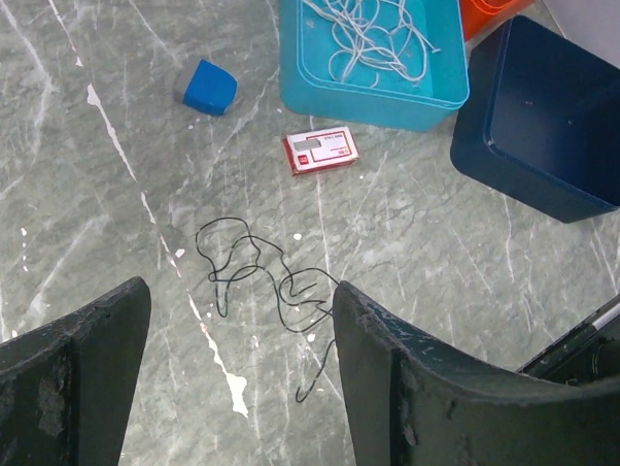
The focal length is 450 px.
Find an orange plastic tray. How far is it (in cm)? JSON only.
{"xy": [497, 8], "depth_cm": 48.7}
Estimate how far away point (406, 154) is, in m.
0.481
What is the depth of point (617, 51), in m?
0.599
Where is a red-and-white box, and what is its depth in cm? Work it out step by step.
Position in the image: (321, 148)
Opposite edges: (317, 131), (324, 168)
Apparent size = sqrt((324 - 317)**2 + (168 - 131)**2) = 38 px
Actual size ~ 3.7 cm
Depth = focal length * actual size / apparent size = 450 * 3.7 / 38 = 43.8 cm
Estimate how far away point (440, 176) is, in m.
0.487
